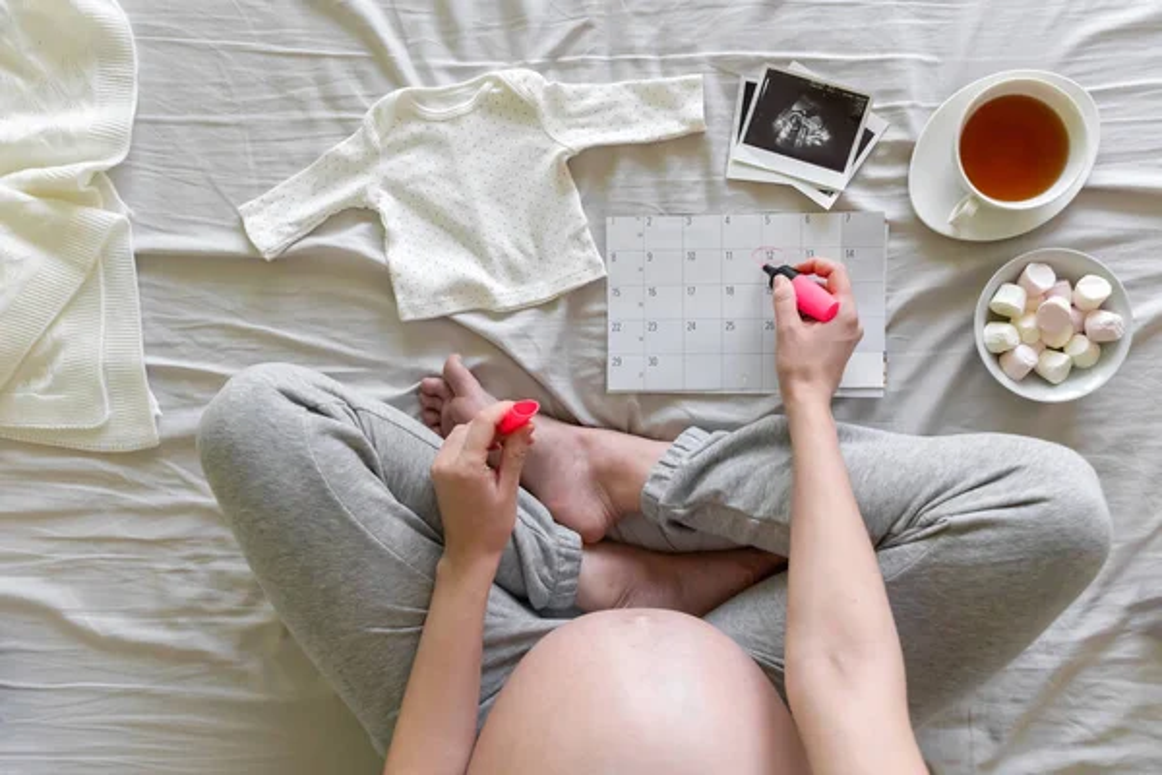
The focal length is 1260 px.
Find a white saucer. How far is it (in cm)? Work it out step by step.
Position in the image: (947, 185)
Edge pixels: (913, 208), (1093, 101)
Size in pixels = √((1093 − 913)² + (208 − 101)²) = 209 px
Real size ≈ 19.7 cm
Distance from the camera = focal length × real size / size in pixels = 1260 × 19.7 / 209 = 118.8 cm
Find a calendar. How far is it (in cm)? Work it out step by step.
Position in the image: (729, 299)
Edge pixels: (609, 312), (886, 279)
Size in pixels = √((886 − 609)² + (312 − 279)²) = 279 px
Real size ≈ 26.8 cm
Distance from the camera = focal length × real size / size in pixels = 1260 × 26.8 / 279 = 121.0 cm
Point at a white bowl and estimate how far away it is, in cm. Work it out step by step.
Position in the image: (1075, 376)
Edge pixels: (1048, 248), (1066, 400)
Size in pixels = √((1066 − 1048)² + (400 − 248)²) = 153 px
Real size ≈ 13.9 cm
Distance from the camera = focal length × real size / size in pixels = 1260 × 13.9 / 153 = 114.5 cm
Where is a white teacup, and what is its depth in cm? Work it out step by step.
Position in the image: (1071, 161)
Edge pixels: (957, 221), (1068, 95)
Size in pixels = √((1068 − 957)² + (221 − 95)²) = 168 px
Real size ≈ 15.1 cm
Distance from the camera = focal length × real size / size in pixels = 1260 × 15.1 / 168 = 113.2 cm
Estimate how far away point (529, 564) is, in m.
1.14
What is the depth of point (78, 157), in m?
1.22
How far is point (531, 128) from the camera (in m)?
1.22
